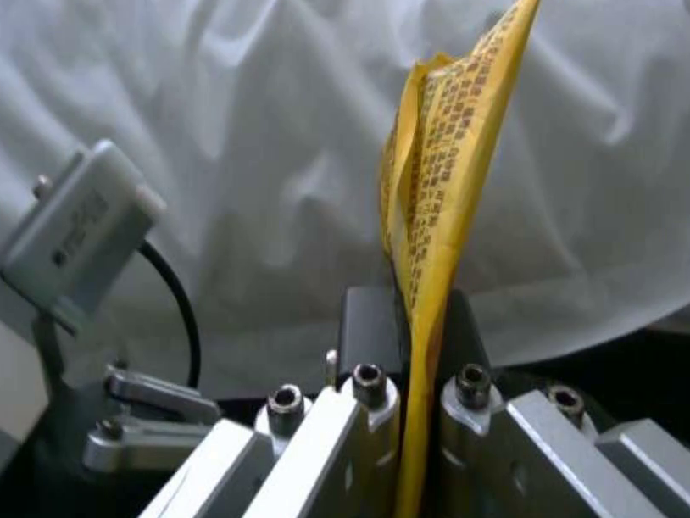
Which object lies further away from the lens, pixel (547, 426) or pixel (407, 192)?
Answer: pixel (407, 192)
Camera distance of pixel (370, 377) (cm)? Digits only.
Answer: 9.7
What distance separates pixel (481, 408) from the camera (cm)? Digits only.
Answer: 9.1
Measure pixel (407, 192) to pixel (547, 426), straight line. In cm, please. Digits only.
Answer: 6.1
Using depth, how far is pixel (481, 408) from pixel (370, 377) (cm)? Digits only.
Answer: 2.6
